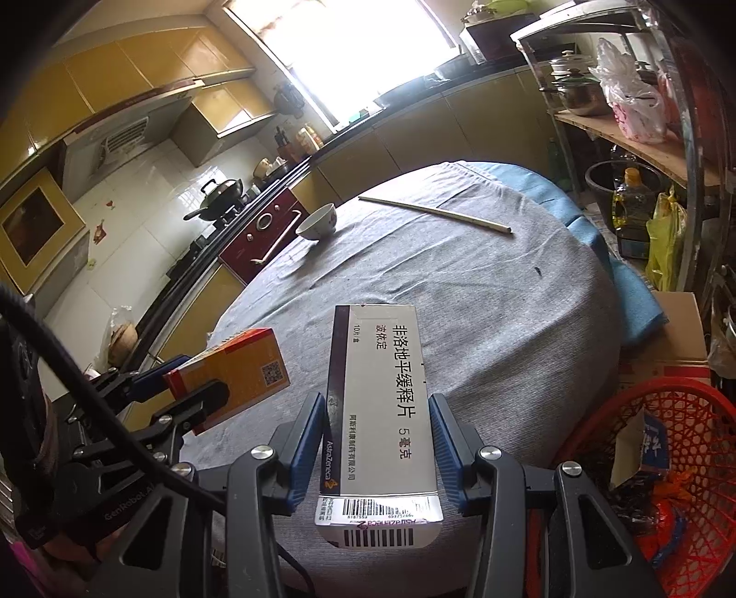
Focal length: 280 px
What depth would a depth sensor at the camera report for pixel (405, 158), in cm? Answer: Roughly 136 centimetres from the viewpoint.
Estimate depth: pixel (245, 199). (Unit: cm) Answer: The camera is 128 centimetres from pixel (245, 199).
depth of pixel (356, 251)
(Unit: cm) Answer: Roughly 51 centimetres from the viewpoint.
